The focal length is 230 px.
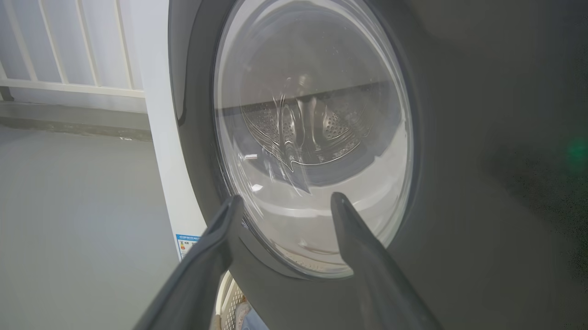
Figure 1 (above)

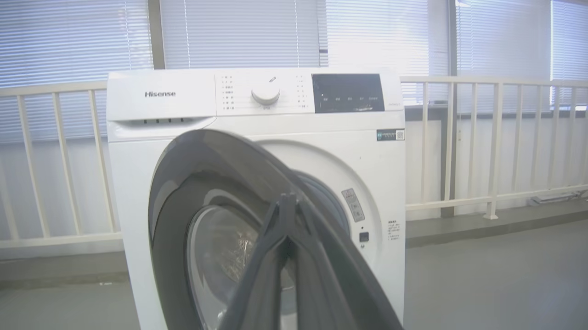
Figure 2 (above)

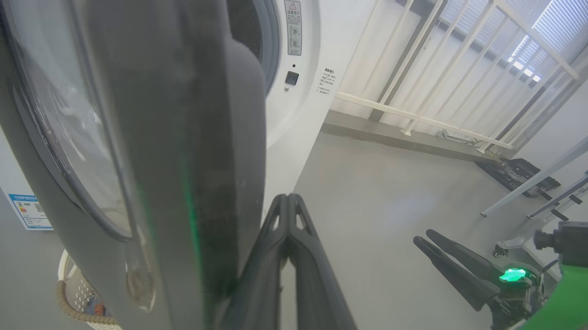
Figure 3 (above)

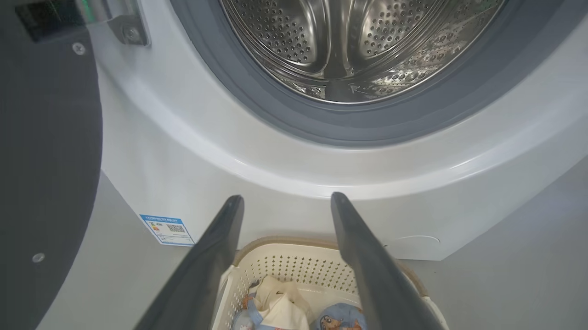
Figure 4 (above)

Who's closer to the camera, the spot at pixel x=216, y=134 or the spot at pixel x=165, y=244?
the spot at pixel x=216, y=134
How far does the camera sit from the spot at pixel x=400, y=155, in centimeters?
28.0 cm
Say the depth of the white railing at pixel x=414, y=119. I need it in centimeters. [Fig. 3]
162.9 cm
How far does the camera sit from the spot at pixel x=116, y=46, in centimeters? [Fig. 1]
102.1 cm
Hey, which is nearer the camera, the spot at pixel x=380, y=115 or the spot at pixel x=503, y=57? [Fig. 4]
the spot at pixel x=503, y=57
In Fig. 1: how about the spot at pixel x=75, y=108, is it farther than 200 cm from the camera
no
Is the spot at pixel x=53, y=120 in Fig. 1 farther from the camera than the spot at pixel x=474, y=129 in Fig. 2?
no
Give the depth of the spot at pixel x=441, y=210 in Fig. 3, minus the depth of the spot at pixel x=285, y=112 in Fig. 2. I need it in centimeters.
69.7 cm
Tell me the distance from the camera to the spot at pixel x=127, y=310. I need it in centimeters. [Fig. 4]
36.9 cm
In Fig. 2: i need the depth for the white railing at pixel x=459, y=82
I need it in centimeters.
130.2 cm
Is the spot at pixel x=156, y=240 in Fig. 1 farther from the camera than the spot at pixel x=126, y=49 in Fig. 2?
no
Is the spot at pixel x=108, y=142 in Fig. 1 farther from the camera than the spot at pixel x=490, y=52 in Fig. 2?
no
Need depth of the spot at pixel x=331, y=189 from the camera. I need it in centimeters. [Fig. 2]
48.7 cm
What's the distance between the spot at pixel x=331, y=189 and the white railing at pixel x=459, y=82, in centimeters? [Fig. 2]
130.8 cm
